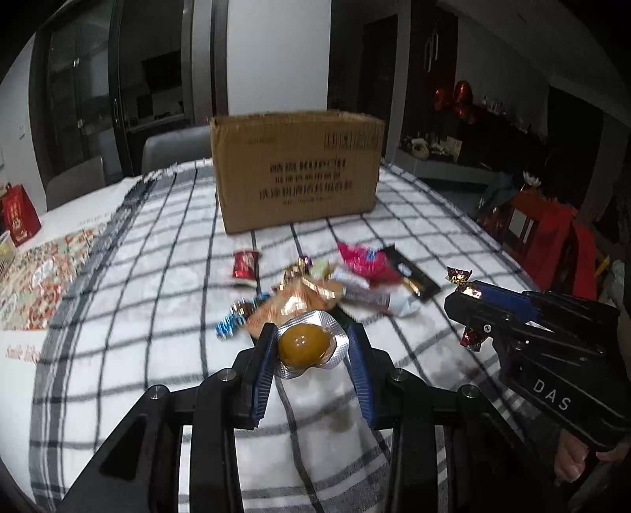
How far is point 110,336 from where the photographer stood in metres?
0.19

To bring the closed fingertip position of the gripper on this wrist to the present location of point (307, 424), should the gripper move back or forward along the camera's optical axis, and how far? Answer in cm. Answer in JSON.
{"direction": "forward", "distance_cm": 2.4}

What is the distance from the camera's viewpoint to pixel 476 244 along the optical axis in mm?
339

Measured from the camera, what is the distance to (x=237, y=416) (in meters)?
0.06

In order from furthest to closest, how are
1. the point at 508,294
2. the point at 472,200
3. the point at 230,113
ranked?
the point at 472,200
the point at 230,113
the point at 508,294

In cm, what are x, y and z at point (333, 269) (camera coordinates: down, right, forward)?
(0.1, 2.4, 27.5)

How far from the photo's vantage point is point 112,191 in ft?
1.72

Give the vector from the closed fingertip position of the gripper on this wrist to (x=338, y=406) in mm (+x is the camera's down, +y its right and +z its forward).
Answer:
(72, 21, 35)

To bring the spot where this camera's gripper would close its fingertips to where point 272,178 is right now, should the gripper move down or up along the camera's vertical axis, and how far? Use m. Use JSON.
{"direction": "up", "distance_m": 0.149}

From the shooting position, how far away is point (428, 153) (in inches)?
78.25

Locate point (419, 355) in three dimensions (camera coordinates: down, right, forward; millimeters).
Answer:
(81, 98, 198)

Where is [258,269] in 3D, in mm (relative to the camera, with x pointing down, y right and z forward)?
(1, -64, 281)

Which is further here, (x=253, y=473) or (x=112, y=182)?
(x=112, y=182)

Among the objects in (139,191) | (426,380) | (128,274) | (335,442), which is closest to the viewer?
(335,442)

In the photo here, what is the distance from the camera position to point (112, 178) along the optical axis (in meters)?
1.21

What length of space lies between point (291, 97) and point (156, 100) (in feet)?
9.57

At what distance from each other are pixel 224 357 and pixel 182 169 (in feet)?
2.01

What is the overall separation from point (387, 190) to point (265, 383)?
1.551 feet

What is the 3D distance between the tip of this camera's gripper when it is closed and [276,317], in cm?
5.7

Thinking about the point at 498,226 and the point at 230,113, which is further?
the point at 230,113

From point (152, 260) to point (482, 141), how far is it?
136.54 inches

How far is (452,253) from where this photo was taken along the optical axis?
1.036 ft

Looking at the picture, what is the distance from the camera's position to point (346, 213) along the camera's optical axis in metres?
0.37

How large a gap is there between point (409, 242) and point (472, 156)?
10.122 ft

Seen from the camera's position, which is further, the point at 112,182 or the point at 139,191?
the point at 112,182

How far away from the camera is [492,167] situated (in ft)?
8.01

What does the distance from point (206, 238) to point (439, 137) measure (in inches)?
113.37
